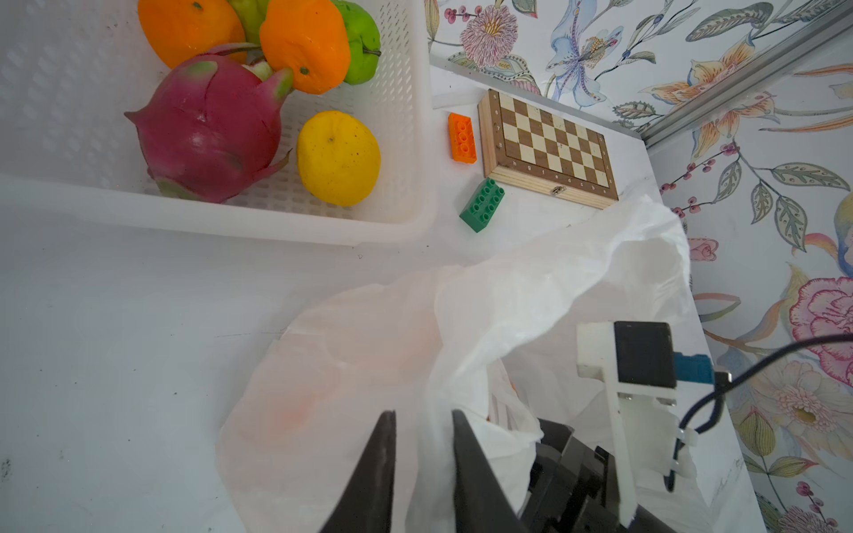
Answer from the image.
Of the green brick at <481, 208> and the yellow fruit at <339, 160>, the object with the larger distance to the gripper's fingertips is the green brick.
The photo shows the white basket at <81, 69>, relative to the green brick at <481, 208>, on the left.
Measured against the yellow fruit at <339, 160>, the dragon fruit at <209, 123> falls to the left in the image.
the depth move for the dragon fruit at <209, 123> to reach the green brick at <481, 208>, relative to the camera, is farther
The vertical direction in the picture that takes the yellow fruit at <339, 160> to the white basket at <81, 69> is up.
